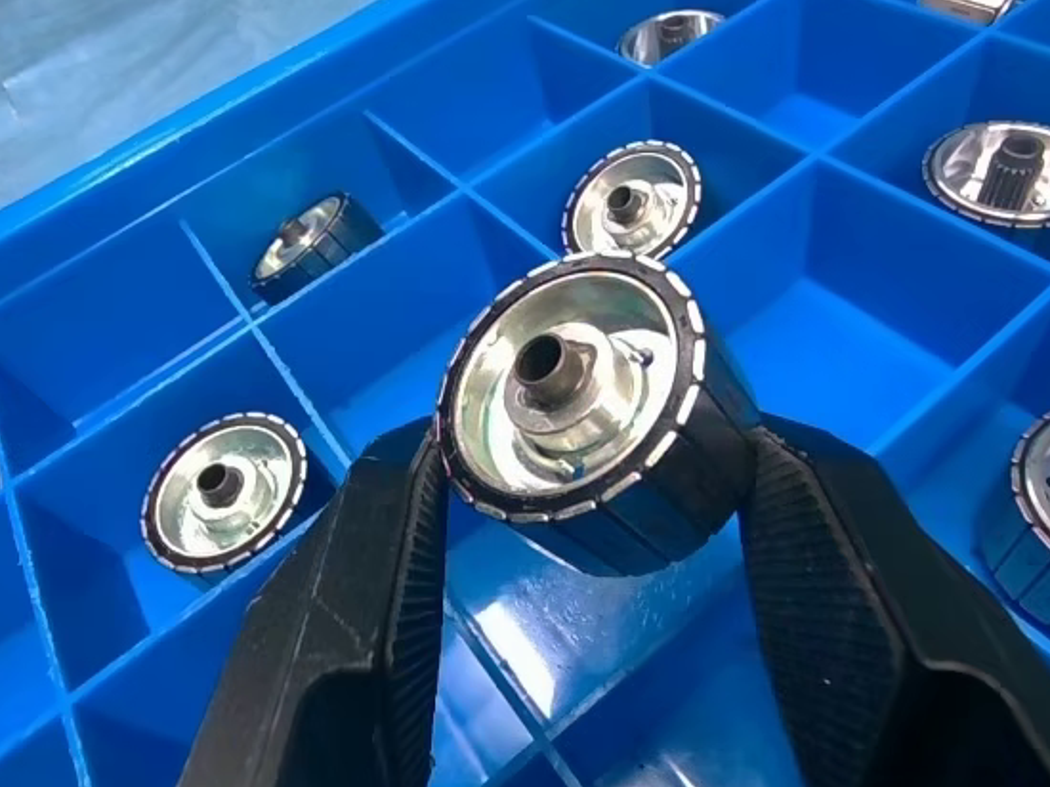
1. With the blue tray located at (x=88, y=323) as the goal, is the required motion of the metal roller to the left or to the right in the image?
left
2. i need to know: does the blue tray located at (x=88, y=323) go farther from the camera or closer to the camera when it's moved to the metal roller?
closer
3. Is the 4.9 cm finger gap wide enough to fit the metal roller?
yes
